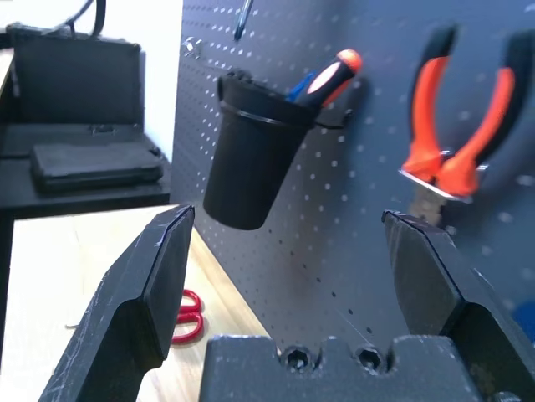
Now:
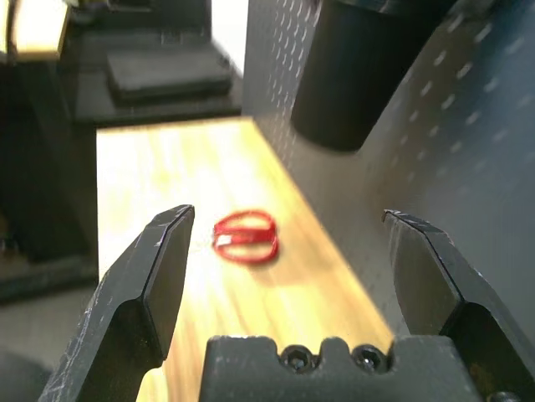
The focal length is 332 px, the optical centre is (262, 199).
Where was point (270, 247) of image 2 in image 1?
[195, 324]
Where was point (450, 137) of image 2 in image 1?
[333, 213]
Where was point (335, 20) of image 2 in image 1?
[232, 127]
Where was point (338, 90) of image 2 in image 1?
[239, 177]
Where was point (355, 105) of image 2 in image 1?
[253, 189]
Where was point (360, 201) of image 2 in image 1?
[275, 272]
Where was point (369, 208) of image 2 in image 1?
[282, 278]
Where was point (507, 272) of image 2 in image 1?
[386, 319]
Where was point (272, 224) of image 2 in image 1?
[198, 301]
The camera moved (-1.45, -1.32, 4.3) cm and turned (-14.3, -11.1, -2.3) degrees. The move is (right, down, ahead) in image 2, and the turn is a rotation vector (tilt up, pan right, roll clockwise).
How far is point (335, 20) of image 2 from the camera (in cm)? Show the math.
In image 1: (232, 127)
Lens distortion: small
Corrected for the turn = (232, 127) rotated by (14.3, 11.1, 2.3) degrees = (302, 33)
Parallax in x = 302 - 335 = -33 px
Pixels from centre = 302 - 262 = 40 px
Depth = (focal length * move right - pixels from centre * move ahead) / parallax = (332 * (-1.45) - 40 * 4.3) / (-33) = (-481.4 - 172) / (-33) = -653.4 / (-33) = 19.8 cm
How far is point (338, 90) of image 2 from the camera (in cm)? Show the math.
In image 1: (239, 177)
Lens distortion: small
Corrected for the turn = (239, 177) rotated by (14.3, 11.1, 2.3) degrees = (307, 90)
Parallax in x = 307 - 338 = -31 px
Pixels from centre = 307 - 262 = 45 px
Depth = (focal length * move right - pixels from centre * move ahead) / parallax = (332 * (-1.45) - 45 * 4.3) / (-31) = (-481.4 - 193.5) / (-31) = -674.9 / (-31) = 21.8 cm
